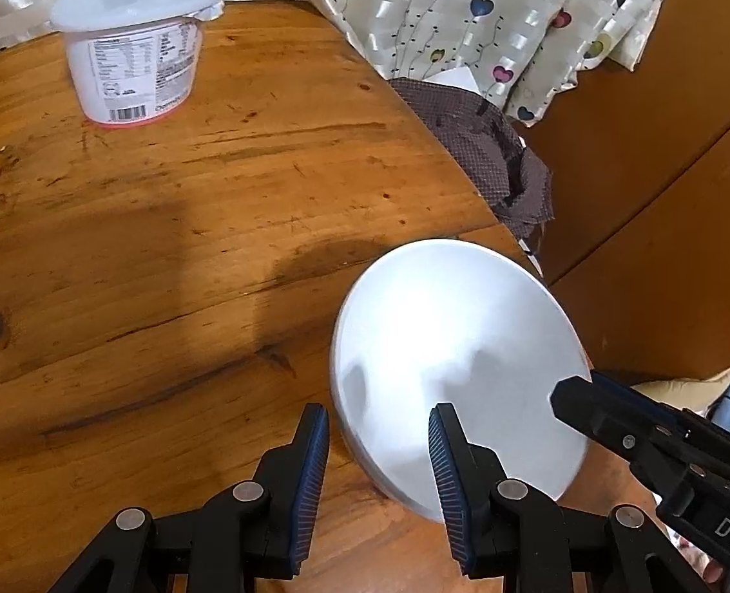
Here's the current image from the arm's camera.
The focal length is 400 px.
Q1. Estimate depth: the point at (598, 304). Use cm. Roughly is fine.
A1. Approximately 84 cm.

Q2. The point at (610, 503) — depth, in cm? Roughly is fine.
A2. It's about 19 cm away.

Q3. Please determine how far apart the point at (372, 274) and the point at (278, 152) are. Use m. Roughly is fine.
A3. ~0.15 m

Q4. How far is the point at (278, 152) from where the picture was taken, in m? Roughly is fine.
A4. Its depth is about 0.24 m.

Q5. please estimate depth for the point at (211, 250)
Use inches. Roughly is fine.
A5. Estimated at 8 in.

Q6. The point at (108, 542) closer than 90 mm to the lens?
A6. Yep.

